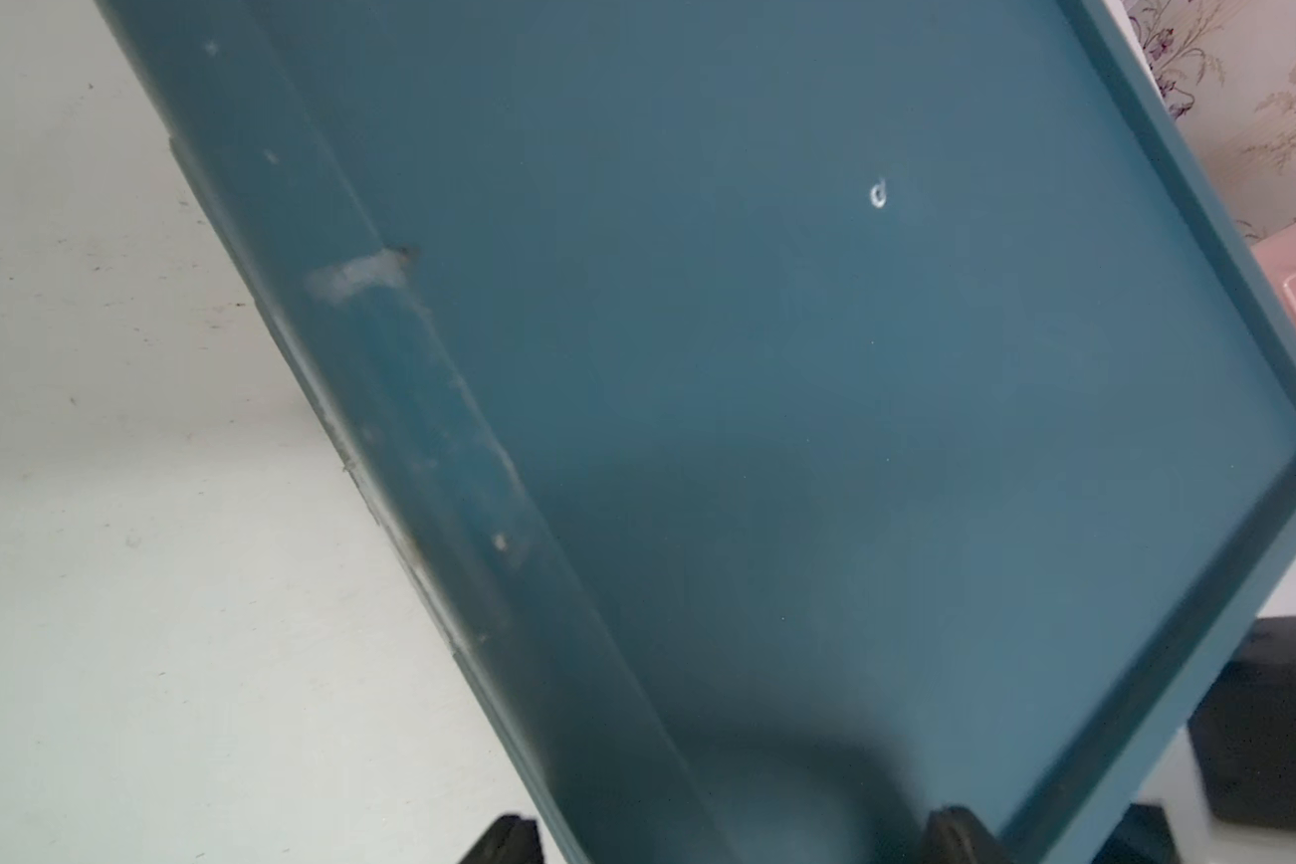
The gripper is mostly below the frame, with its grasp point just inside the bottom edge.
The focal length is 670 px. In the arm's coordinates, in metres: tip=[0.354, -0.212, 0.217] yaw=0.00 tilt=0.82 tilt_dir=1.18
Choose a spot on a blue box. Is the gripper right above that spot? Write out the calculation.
Blue box: pixel (773, 291)
Where the gripper would land: (736, 842)
Error right in the image ≈ 0.004 m
Error up in the image ≈ 0.080 m
Image right, in the arm's axes = (cos(yaw), sin(yaw)) = (cos(0.00), sin(0.00)) = (1.000, 0.000)
Image up, in the arm's axes = (-sin(yaw), cos(yaw)) = (0.000, 1.000)
Move = error right × image right + error up × image up = 0.004 × (1.000, 0.000) + 0.080 × (0.000, 1.000) = (0.004, 0.080) m
Goal = tip + move = (0.354, -0.212) + (0.004, 0.080) = (0.358, -0.132) m
Length of the move = √(0.004² + 0.080²) = 0.080 m
Lined up (within 0.02 m)? 0.080 ≥ 0.02, so no
